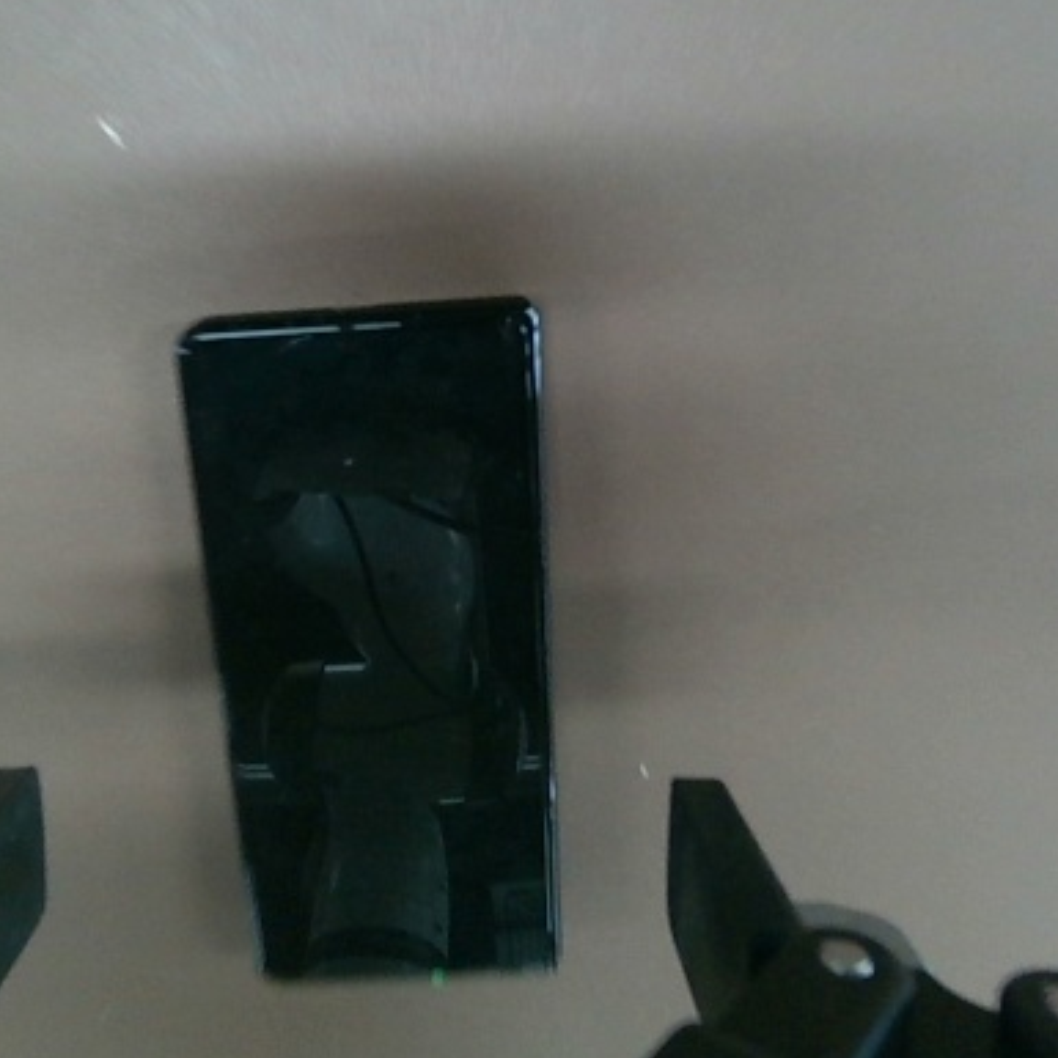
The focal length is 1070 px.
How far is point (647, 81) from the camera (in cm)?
20.4
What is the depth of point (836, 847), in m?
0.255
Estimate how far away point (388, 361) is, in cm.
20.7
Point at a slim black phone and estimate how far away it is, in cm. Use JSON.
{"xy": [364, 438], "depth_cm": 21.0}
